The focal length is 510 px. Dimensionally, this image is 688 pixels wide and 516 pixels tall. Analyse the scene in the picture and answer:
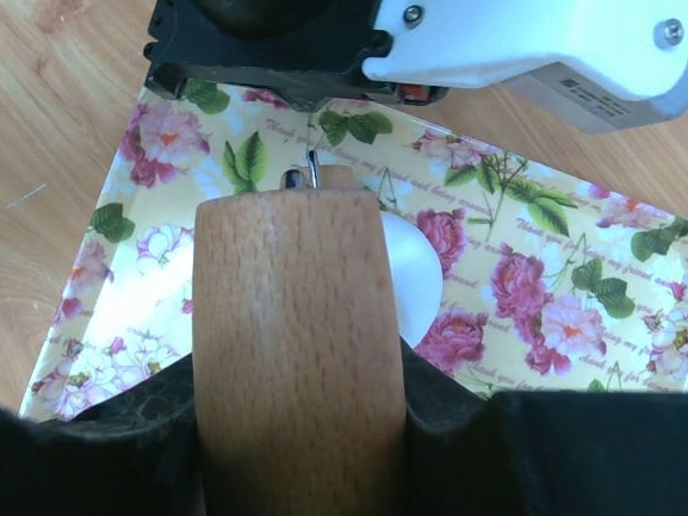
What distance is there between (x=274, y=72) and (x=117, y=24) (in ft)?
0.54

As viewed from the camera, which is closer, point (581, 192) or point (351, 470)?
point (351, 470)

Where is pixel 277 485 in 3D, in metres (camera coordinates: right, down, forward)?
(-0.009, 0.032, 0.072)

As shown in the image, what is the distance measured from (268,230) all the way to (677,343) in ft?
0.85

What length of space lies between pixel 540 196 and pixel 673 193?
0.07m

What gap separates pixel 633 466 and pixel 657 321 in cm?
27.5

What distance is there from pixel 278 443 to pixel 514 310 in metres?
0.21

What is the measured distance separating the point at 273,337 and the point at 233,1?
0.312 feet

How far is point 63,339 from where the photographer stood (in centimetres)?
23.8

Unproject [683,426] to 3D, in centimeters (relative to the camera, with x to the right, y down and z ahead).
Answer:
(2.1, 1.1, 3.2)

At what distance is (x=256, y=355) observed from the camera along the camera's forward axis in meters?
0.07

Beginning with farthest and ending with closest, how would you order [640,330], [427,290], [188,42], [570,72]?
[640,330] > [427,290] > [188,42] > [570,72]

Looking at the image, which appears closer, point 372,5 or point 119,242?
point 372,5

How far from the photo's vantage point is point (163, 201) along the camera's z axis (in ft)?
0.82

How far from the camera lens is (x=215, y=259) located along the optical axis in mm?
78

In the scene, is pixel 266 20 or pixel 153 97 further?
pixel 153 97

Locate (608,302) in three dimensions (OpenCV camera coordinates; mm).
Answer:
(135, 23, 262)

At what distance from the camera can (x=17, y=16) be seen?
9.94 inches

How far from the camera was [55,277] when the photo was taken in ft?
0.82

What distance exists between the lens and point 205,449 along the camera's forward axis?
0.252ft

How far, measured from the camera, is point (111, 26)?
10.04 inches

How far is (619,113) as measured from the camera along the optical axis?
119mm

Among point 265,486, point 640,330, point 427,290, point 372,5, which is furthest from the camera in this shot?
point 640,330
